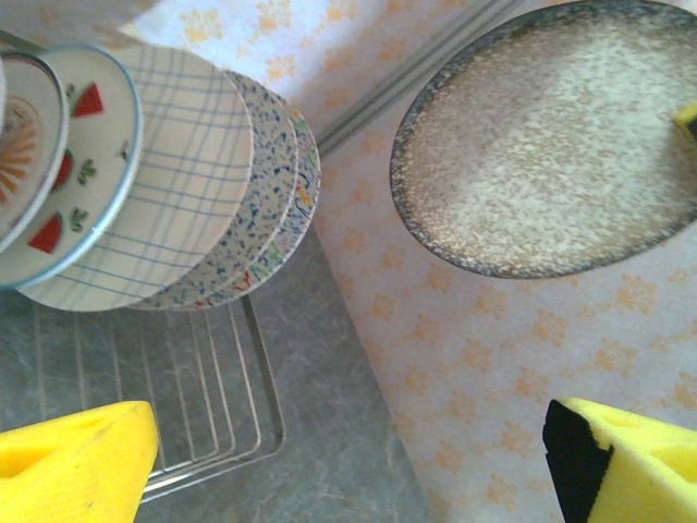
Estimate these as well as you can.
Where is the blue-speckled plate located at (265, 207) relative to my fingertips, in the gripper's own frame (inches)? left 3.0 in / down 2.0 in / forward 11.6 in
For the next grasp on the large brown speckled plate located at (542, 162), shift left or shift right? right
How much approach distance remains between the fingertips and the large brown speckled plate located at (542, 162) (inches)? 11.9 in
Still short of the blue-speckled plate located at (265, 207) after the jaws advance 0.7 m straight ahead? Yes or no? no
